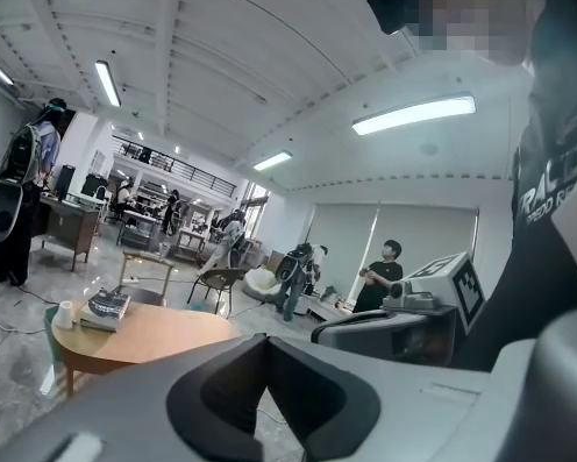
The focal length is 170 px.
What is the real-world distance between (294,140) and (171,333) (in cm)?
315.9

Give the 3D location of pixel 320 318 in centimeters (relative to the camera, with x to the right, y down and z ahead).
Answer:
(68.1, 174.2, 329.3)

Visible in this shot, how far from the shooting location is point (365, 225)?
11.505 feet

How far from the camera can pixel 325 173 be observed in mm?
3813

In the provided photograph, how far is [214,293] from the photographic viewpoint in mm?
2564

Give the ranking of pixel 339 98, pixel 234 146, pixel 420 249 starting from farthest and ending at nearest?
pixel 234 146 > pixel 420 249 > pixel 339 98

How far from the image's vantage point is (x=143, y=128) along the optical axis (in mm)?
2940

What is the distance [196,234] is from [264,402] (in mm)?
3672

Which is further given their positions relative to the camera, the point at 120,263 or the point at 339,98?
the point at 120,263

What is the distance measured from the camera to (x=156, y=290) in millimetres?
1814

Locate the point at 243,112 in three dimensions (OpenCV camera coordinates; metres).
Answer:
(-0.653, -1.904, 2.499)

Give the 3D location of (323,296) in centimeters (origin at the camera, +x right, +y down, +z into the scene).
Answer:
(74.2, 130.7, 341.9)

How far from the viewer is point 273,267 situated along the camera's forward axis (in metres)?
4.774

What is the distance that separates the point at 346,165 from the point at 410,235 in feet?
5.498

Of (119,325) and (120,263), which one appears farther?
(120,263)

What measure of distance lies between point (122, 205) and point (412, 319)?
5400 millimetres

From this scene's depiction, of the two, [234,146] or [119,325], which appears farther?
[234,146]

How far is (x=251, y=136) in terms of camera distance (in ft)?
10.370

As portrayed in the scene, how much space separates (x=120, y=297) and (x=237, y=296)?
2549 mm

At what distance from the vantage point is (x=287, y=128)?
266.7 centimetres

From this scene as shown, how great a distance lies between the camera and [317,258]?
2.866 m

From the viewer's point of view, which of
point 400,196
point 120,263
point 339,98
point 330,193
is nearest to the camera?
point 339,98

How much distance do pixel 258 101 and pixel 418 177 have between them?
2.762 metres
